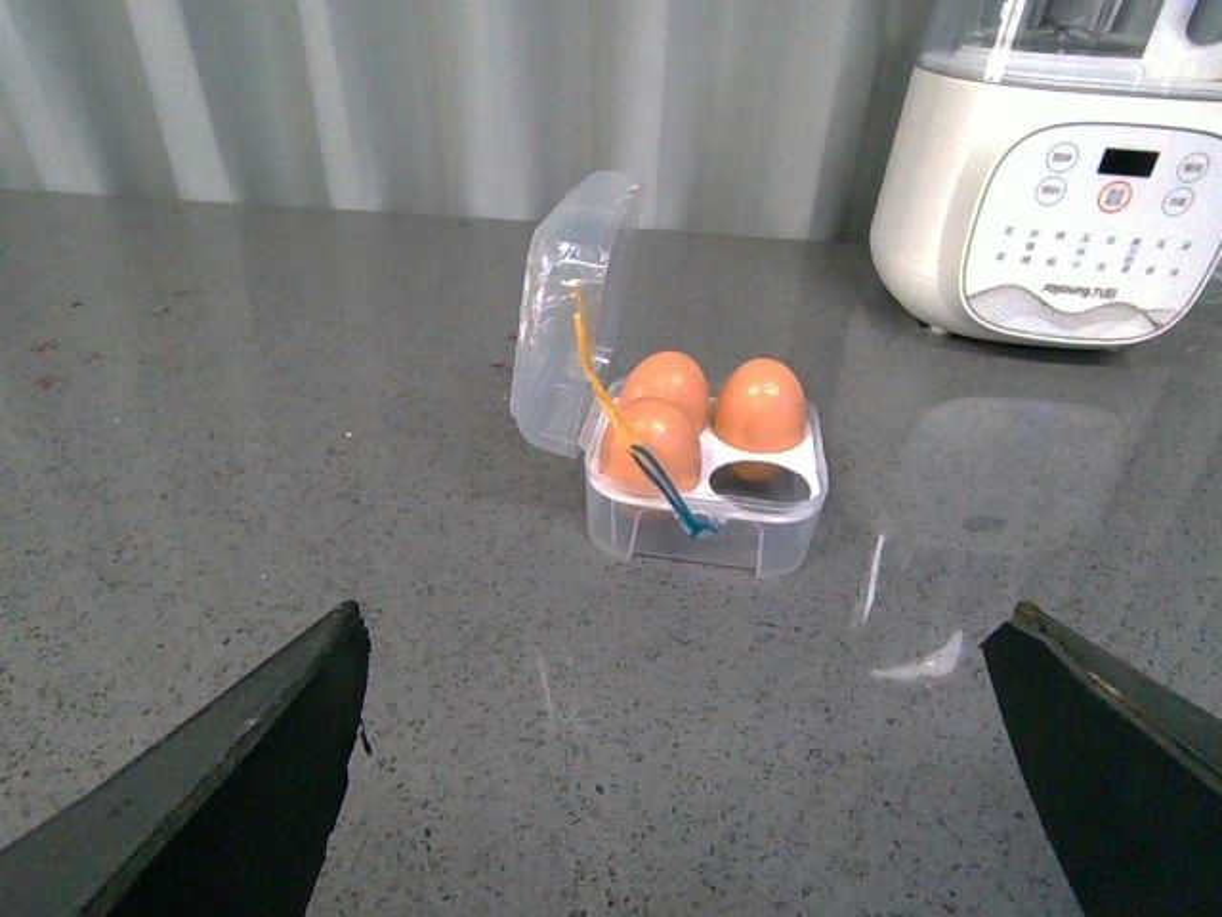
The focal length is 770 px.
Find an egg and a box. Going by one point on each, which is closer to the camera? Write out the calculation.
Egg: pixel (673, 377), depth ≈ 33.1 cm
Box: pixel (766, 520), depth ≈ 29.2 cm
Compare the depths: 29.2 < 33.1
Answer: box
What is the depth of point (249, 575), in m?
0.30
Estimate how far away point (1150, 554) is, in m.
0.34
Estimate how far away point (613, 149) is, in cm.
71.3
